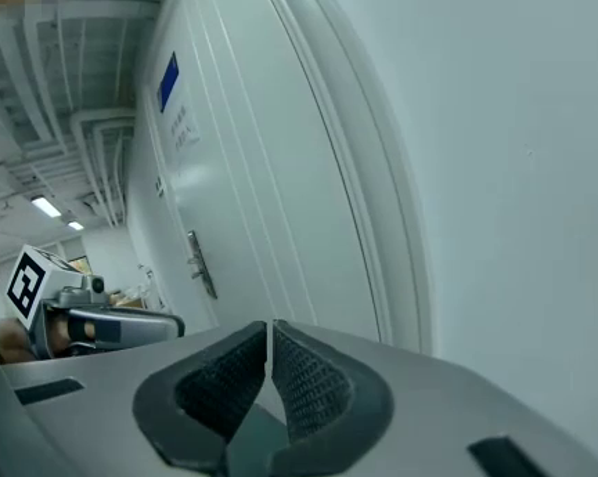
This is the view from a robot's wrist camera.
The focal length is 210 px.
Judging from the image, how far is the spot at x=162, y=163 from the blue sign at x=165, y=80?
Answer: 0.463m.
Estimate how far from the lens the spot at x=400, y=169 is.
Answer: 0.268m.
